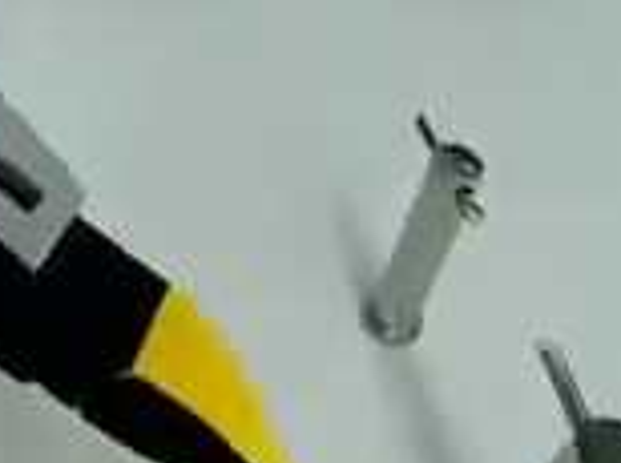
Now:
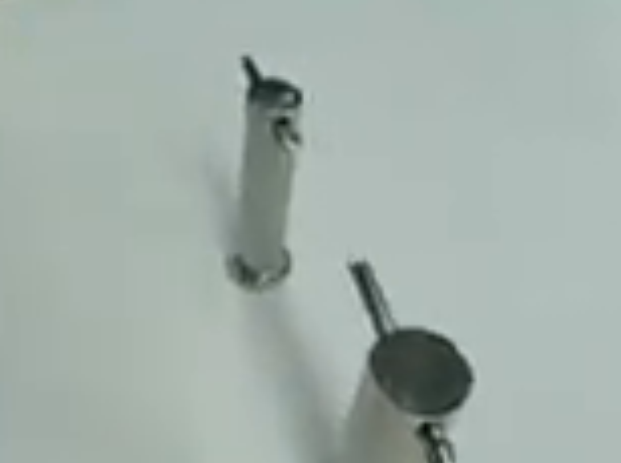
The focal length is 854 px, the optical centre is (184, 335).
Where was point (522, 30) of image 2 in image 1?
[615, 114]
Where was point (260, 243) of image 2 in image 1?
[399, 300]
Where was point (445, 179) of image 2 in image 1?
[554, 255]
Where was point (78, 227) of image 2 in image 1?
[210, 256]
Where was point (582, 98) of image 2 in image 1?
out of view
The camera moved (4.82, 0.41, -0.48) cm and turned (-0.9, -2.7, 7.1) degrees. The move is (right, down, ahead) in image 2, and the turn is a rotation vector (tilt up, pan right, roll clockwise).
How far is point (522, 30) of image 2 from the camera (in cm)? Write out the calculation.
In image 1: (615, 114)
Lens distortion: too large to triangulate
Depth ≈ 33.2 cm
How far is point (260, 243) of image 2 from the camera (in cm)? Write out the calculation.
In image 1: (399, 300)
Lens distortion: small
Without the rotation = (399, 300) rotated by (0.9, 2.7, -7.1) degrees = (436, 257)
Disparity in x = 436 − 260 = 176 px
Pixels from centre = 436 − 184 = 252 px
Depth = (focal length × move right − pixels from centre × move ahead) / disparity = (854 × 4.82 − 252 × (-0.48)) / 176 = (4116.28 − (-120.96)) / 176 = 4237.24 / 176 = 24.1 cm
